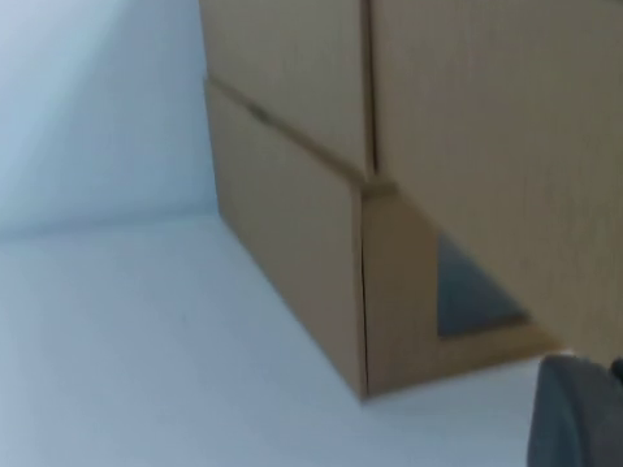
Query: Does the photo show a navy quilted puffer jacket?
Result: No.
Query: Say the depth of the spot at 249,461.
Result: About 41.1 centimeters.
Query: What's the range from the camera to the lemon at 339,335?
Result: Not in view.
